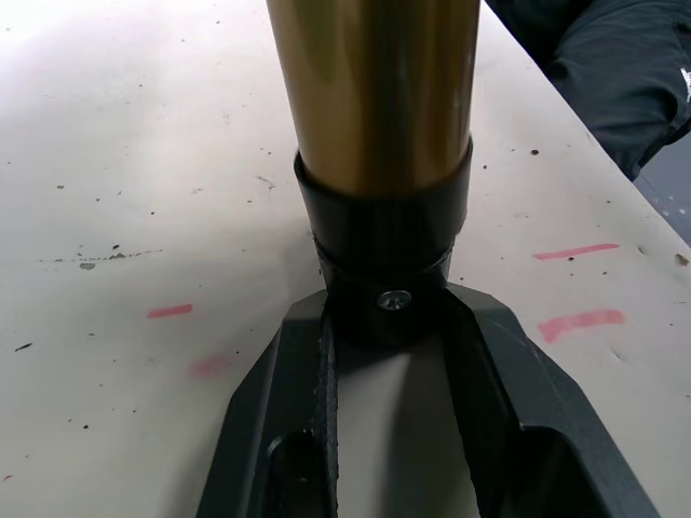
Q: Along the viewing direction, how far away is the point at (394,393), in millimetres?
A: 93 millimetres
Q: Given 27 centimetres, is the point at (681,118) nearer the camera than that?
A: no
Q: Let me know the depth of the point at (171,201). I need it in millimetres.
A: 133 millimetres
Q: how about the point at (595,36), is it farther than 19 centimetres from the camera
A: yes
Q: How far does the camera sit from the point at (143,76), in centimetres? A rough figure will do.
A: 18 centimetres
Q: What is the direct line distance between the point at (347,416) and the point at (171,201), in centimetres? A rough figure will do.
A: 9 centimetres
